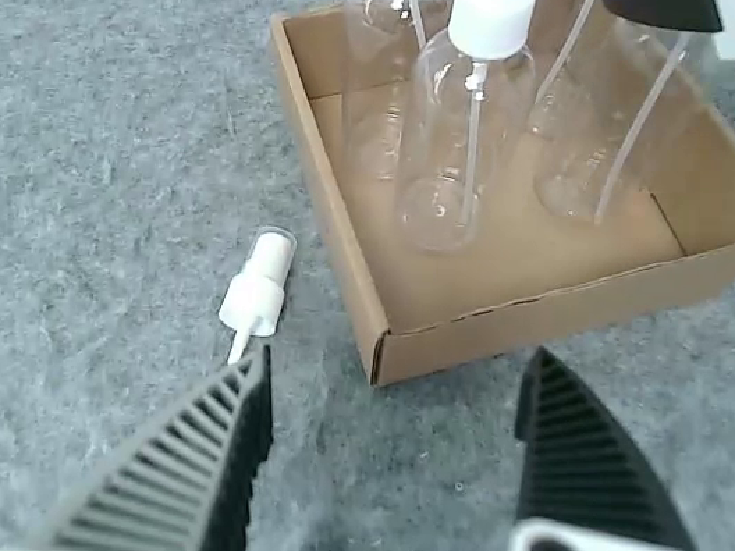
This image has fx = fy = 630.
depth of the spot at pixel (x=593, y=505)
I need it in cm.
8.6 cm.
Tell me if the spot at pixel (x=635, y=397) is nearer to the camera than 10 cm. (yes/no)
No.
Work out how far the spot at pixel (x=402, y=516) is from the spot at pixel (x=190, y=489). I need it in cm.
16.1 cm.
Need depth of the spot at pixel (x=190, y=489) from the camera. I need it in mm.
88 mm.
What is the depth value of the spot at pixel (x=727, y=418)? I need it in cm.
24.8 cm.
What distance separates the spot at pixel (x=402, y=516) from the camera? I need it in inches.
9.2 in.
